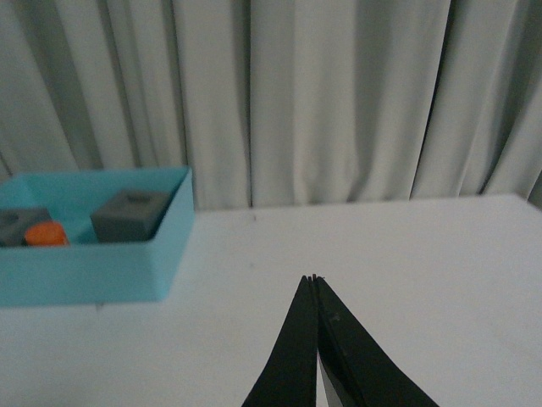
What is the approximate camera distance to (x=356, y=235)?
0.593 m

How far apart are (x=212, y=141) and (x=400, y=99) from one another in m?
0.327

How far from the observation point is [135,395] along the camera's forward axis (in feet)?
1.148

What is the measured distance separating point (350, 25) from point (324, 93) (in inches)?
4.25

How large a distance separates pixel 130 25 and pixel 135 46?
2.8 centimetres

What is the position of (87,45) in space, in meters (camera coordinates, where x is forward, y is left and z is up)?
(0.494, 0.272, 0.240)

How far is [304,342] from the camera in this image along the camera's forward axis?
71 millimetres

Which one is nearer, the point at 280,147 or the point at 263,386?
the point at 263,386

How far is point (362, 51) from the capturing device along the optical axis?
53.7 centimetres

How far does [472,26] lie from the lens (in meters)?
0.501

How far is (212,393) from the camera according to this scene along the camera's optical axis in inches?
13.77

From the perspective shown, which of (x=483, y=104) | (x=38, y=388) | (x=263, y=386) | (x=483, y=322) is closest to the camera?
(x=263, y=386)

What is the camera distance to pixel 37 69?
1.701 ft

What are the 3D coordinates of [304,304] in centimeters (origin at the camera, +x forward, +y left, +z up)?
(8.4, -0.8, -2.4)

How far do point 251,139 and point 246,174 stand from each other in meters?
0.073

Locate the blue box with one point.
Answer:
(84, 270)

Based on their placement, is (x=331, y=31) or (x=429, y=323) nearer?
(x=429, y=323)

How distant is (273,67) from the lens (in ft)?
1.715
